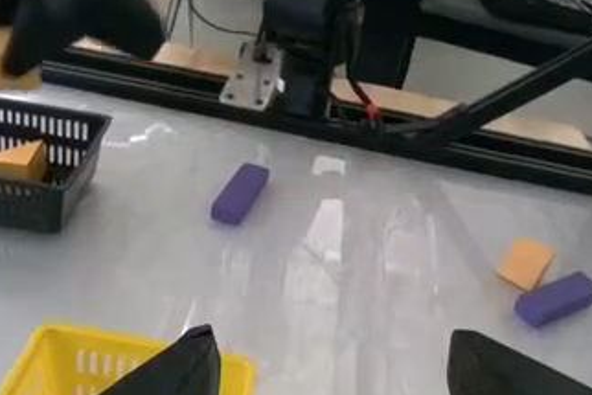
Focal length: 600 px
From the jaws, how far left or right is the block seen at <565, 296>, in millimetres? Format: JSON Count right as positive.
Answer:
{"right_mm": 223}
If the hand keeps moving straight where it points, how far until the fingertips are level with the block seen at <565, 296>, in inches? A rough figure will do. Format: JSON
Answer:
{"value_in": 14}
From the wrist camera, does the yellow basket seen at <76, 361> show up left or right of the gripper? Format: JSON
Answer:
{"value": "left"}
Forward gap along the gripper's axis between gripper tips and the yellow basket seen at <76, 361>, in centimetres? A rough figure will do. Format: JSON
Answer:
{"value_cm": 19}
